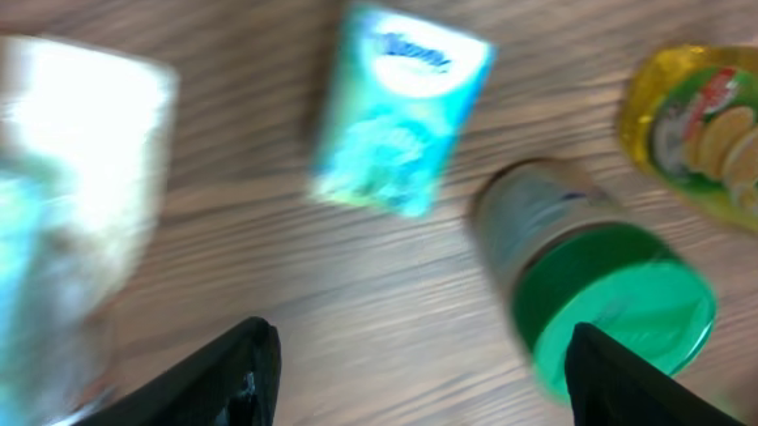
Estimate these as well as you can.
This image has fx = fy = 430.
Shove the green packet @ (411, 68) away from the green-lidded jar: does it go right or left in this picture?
left
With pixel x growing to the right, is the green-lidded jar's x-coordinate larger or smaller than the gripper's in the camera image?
larger
